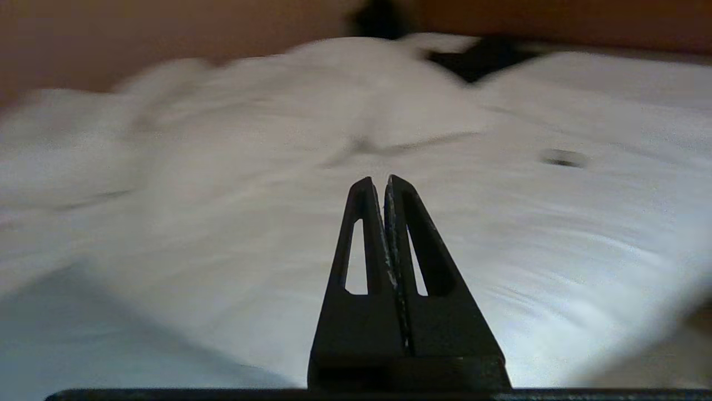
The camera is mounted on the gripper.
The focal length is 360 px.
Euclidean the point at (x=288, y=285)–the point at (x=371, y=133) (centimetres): 53.2
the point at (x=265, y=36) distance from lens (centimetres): 214.1
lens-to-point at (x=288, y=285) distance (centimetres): 66.3
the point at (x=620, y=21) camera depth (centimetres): 115.0
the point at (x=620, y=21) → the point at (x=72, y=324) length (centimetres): 158.8
